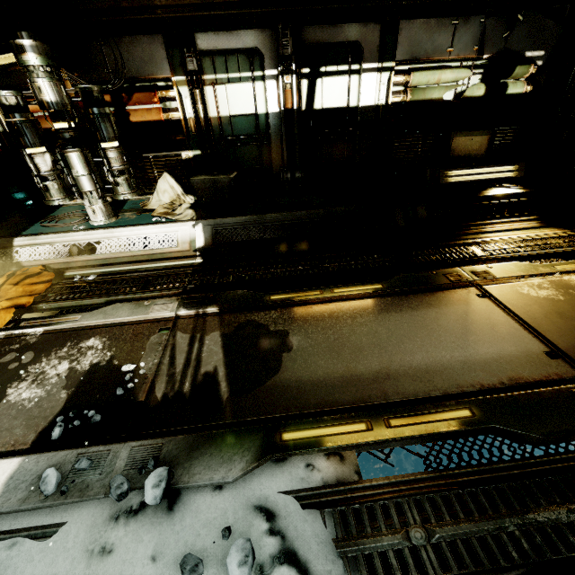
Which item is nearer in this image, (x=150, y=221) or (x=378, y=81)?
(x=150, y=221)

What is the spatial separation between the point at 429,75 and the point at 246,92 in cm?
349

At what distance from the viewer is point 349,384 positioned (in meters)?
2.38

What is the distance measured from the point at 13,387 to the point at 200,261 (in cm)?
254

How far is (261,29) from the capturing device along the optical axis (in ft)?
16.1

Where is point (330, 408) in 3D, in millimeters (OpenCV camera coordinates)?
(328, 930, 2213)

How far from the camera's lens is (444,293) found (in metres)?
3.38

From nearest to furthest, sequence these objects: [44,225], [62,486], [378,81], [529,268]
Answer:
[62,486], [529,268], [44,225], [378,81]

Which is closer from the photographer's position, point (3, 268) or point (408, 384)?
point (408, 384)

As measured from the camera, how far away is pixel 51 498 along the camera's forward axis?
5.80ft

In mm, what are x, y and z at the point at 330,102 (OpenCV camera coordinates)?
(831, -3597, 5602)

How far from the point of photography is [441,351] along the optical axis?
2627 mm

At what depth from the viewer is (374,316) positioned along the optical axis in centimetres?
310

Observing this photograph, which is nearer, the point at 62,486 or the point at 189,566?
the point at 189,566

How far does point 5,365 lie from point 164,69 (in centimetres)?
515

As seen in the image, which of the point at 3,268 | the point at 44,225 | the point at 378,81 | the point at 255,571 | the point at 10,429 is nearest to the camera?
the point at 255,571

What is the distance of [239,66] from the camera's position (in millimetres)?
5160

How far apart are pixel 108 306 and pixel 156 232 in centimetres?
164

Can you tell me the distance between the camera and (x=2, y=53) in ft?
13.9

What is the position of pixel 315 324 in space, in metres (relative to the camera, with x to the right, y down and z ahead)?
(0.30, 0.40, 3.05)

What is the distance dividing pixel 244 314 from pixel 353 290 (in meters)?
1.32

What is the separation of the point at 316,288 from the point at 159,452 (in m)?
2.29

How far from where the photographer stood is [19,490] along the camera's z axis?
181cm
